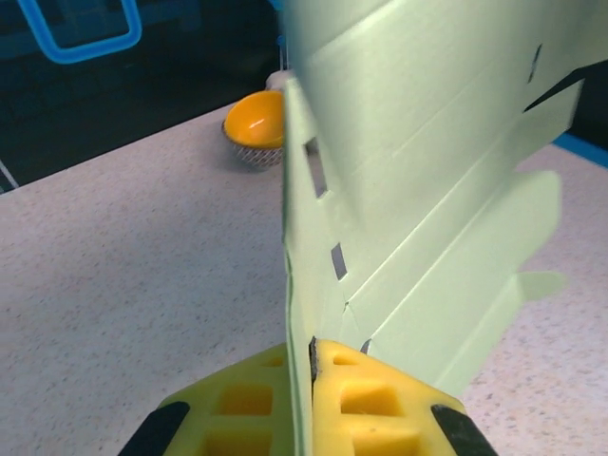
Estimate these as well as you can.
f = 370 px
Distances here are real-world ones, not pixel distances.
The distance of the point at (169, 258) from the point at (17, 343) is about one hundred sixty-nine millimetres.
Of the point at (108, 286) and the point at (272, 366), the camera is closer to the point at (272, 366).
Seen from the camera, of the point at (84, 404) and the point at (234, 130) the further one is the point at (234, 130).
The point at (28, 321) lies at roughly three hundred eighty-eight millimetres from the camera.
